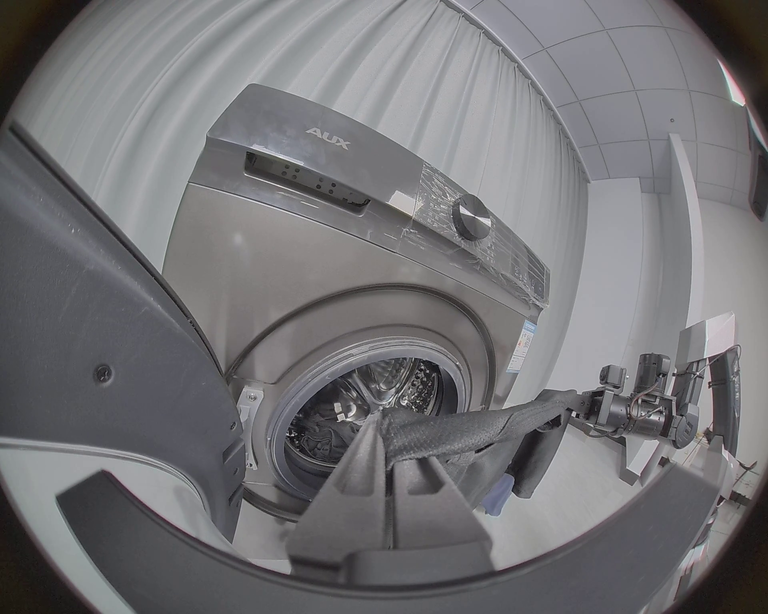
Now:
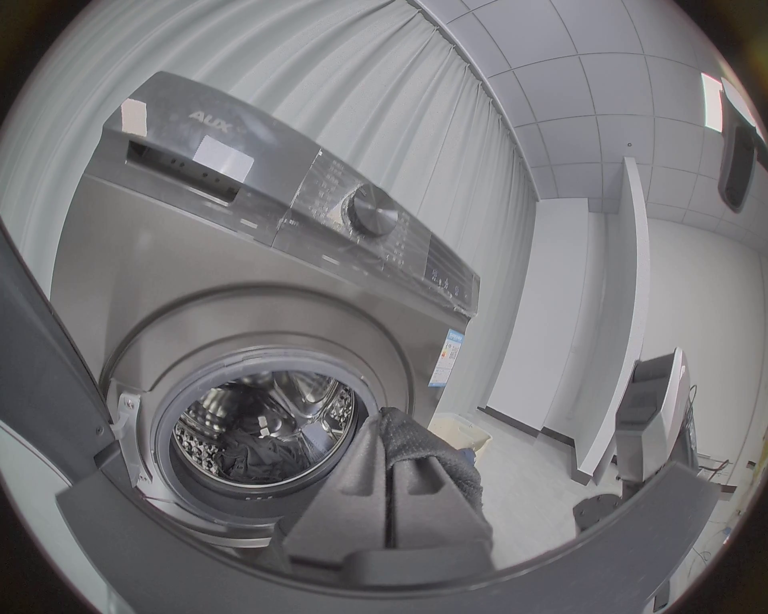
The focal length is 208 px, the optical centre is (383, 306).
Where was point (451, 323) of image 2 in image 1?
[527, 315]
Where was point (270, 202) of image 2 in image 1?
[396, 214]
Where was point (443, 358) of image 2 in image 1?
[519, 347]
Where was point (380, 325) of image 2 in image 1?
[474, 317]
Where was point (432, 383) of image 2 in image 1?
[509, 369]
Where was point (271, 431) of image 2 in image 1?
[347, 416]
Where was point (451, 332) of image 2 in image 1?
[527, 323]
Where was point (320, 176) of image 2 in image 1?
[428, 188]
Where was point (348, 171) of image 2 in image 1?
[447, 182]
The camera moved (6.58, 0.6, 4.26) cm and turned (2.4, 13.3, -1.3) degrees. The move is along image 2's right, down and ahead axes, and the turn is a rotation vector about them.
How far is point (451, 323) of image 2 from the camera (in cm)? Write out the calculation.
In image 1: (527, 315)
Lens distortion: too large to triangulate
Depth ≈ 35.8 cm
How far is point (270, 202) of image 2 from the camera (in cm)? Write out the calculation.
In image 1: (396, 214)
Lens distortion: too large to triangulate
Depth ≈ 15.5 cm
